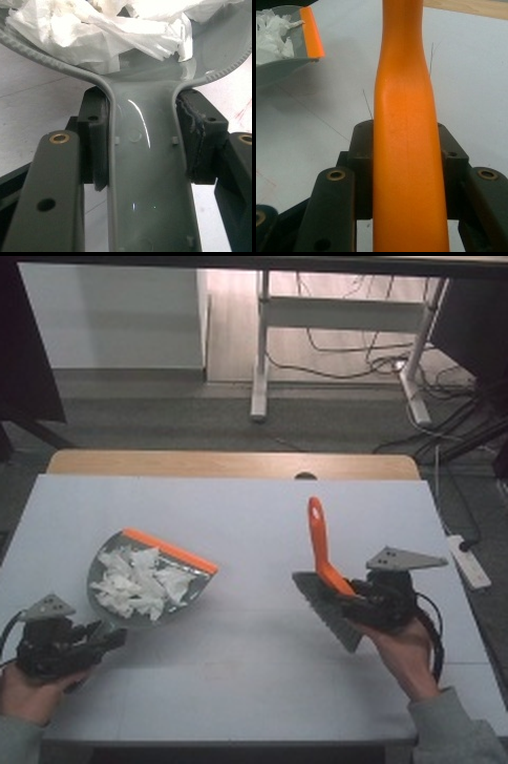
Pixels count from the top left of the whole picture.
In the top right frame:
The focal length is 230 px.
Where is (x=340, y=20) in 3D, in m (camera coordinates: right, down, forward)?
(-0.085, -0.216, 0.464)

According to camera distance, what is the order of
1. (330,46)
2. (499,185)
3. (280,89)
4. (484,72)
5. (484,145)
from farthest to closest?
(330,46) > (280,89) > (484,72) > (484,145) > (499,185)

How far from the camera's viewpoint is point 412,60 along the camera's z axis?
8.9 centimetres

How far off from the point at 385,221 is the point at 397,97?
42 millimetres

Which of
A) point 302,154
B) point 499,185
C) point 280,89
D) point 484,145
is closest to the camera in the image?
point 499,185

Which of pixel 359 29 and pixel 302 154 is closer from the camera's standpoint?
pixel 302 154

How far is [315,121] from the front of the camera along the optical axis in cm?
28.5

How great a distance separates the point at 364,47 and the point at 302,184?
0.805 feet

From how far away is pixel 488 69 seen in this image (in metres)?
0.28

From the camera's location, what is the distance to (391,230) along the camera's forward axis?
0.07 meters

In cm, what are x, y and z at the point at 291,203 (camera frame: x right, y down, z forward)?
(-8.7, 7.4, 21.6)

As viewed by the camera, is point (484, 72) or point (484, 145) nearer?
point (484, 145)

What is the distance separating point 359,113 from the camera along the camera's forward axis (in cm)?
27.8

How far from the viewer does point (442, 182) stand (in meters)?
0.07

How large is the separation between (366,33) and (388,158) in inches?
14.95

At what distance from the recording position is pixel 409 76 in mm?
87

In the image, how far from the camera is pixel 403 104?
8.2cm

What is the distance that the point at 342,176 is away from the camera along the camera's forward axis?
7.1 centimetres

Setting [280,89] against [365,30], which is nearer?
[280,89]

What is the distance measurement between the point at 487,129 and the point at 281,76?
22.6 centimetres

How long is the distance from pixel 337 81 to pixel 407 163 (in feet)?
0.91

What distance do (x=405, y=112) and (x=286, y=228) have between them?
0.05 metres

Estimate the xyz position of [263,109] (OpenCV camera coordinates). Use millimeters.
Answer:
(-168, -23, 320)
